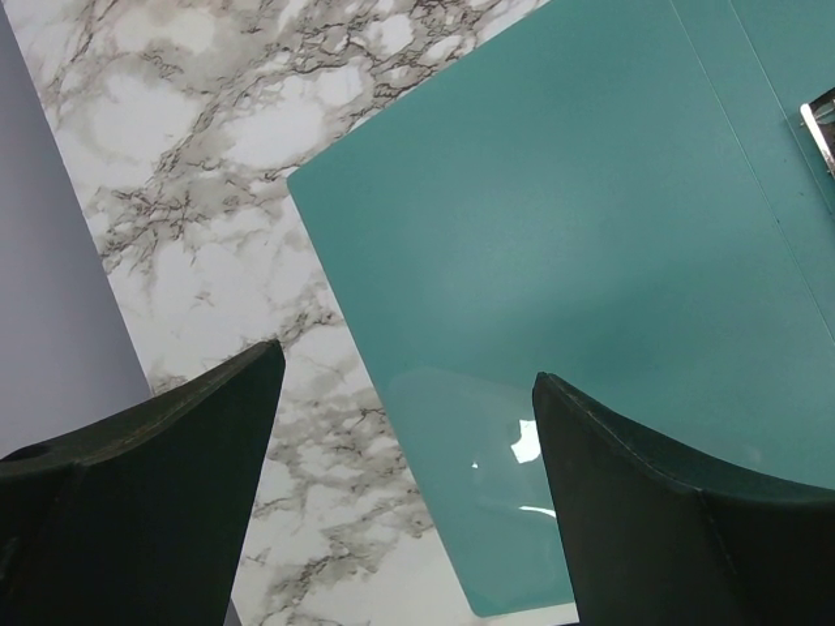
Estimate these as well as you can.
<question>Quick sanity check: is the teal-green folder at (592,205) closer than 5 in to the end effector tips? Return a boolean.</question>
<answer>false</answer>
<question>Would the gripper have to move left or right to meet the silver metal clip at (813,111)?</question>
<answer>right</answer>
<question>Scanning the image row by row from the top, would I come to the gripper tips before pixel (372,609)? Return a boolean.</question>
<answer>true</answer>
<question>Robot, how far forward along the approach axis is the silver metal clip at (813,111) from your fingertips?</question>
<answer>5.3 in</answer>
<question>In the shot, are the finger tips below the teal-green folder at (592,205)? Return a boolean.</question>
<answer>true</answer>
